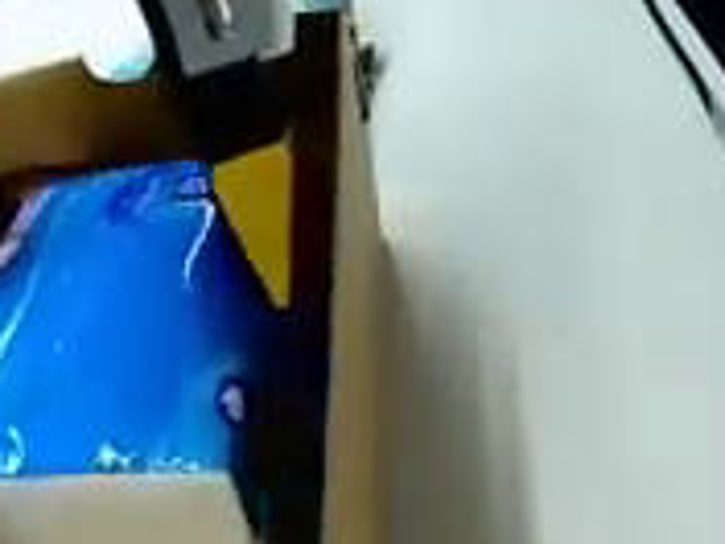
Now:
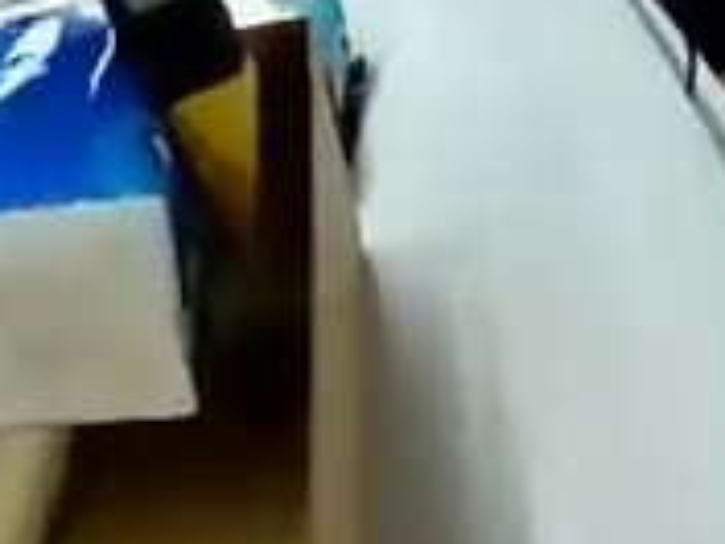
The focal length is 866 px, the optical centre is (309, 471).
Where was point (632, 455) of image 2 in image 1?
[641, 456]
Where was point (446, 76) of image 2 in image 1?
[457, 68]
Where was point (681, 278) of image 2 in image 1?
[693, 281]
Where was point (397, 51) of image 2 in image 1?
[407, 41]
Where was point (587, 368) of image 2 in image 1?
[597, 369]
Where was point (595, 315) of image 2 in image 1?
[606, 315]
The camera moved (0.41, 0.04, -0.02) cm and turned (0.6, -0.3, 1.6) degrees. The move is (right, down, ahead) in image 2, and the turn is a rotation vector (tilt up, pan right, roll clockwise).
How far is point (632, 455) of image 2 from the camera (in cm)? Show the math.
Match in image 1: (641, 456)
Lens distortion: too large to triangulate
Depth ≈ 23.5 cm
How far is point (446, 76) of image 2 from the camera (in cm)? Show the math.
Match in image 1: (457, 68)
Lens distortion: too large to triangulate
Depth ≈ 42.4 cm
